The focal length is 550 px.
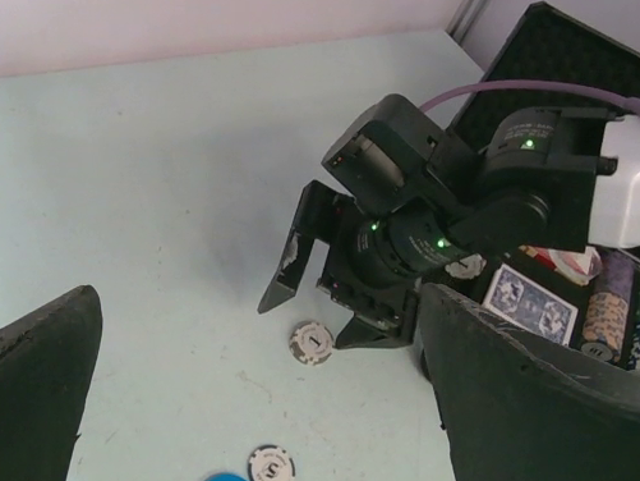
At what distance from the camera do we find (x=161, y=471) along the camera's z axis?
430 mm

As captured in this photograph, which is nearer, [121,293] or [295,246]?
[295,246]

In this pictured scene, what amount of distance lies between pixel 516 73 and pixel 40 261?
22.94 inches

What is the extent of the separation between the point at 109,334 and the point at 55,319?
39.5cm

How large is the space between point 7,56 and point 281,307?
16.77 inches

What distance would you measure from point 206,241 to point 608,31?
0.644 metres

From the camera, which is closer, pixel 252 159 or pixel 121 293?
pixel 121 293

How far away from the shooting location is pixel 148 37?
2.202ft

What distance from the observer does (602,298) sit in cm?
60.8

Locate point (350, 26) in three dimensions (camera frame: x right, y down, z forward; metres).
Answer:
(0.045, -0.329, 0.845)

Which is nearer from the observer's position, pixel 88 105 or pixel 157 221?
pixel 157 221

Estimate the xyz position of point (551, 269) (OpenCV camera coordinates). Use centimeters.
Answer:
(24.9, 3.1, 62.3)

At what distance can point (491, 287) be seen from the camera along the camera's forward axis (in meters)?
0.576

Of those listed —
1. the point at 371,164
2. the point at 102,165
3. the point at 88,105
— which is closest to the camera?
the point at 371,164

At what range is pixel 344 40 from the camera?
0.852 m

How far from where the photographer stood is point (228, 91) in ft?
2.318

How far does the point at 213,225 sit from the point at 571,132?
0.366m

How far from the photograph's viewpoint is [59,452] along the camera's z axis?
0.114 m

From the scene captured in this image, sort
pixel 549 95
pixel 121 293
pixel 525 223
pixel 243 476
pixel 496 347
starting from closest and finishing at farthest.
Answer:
pixel 496 347 → pixel 525 223 → pixel 243 476 → pixel 121 293 → pixel 549 95

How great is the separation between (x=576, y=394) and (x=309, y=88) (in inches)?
28.34

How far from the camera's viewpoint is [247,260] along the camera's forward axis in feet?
1.869

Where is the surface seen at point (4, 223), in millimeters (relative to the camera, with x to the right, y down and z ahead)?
(-306, -17, 503)

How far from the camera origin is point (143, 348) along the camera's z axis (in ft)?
1.580
